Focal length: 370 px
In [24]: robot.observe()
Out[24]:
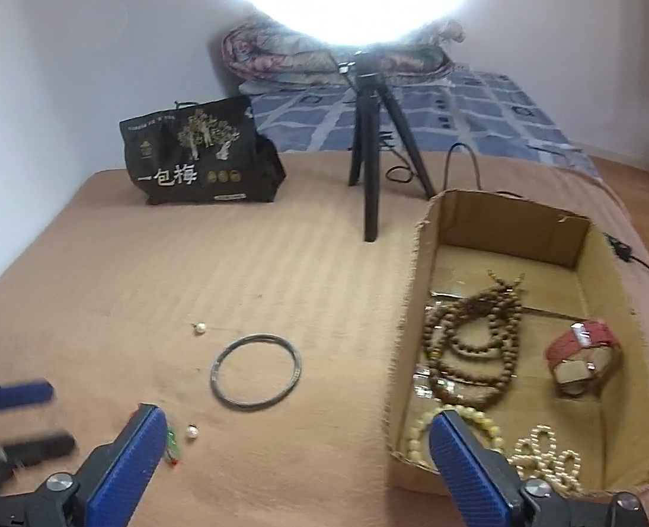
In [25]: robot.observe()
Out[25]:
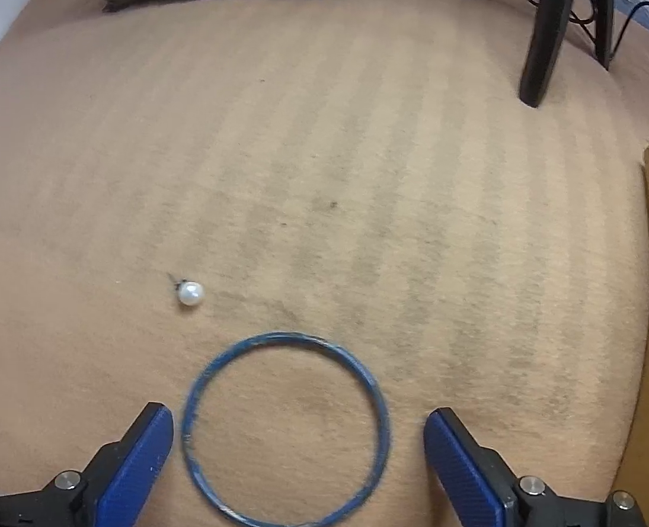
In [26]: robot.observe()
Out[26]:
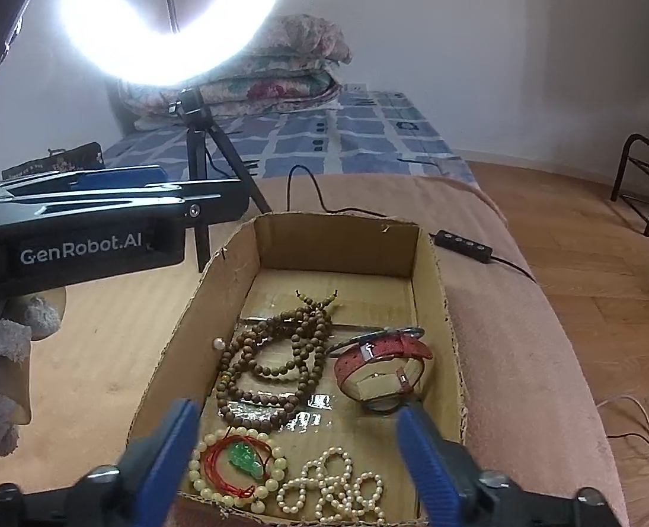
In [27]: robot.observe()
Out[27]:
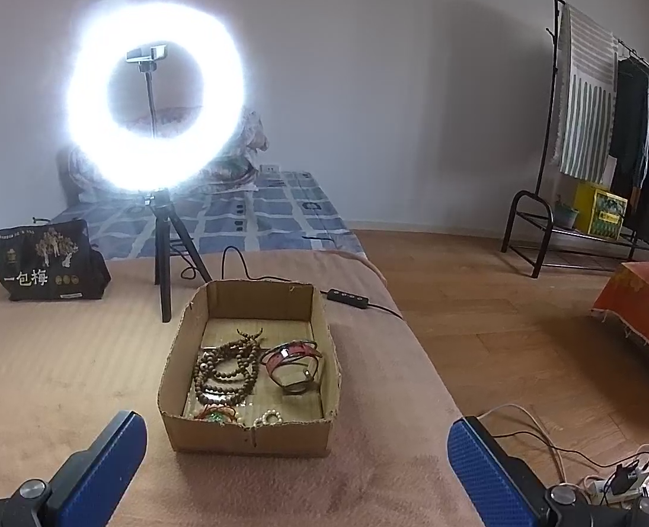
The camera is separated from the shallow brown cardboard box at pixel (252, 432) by 288 millimetres.
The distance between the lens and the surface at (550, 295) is 1473 millimetres.
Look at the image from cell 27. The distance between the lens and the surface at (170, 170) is 489 millimetres.
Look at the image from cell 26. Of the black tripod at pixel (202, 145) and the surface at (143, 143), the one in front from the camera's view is the black tripod at pixel (202, 145).
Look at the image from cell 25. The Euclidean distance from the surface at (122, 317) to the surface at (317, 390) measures 82 millimetres.
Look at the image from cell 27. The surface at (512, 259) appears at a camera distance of 1823 millimetres.
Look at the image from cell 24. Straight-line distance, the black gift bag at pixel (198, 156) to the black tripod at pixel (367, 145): 240 millimetres.
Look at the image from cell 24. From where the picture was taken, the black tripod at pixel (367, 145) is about 374 millimetres away.
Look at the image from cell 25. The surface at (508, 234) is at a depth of 130 millimetres.
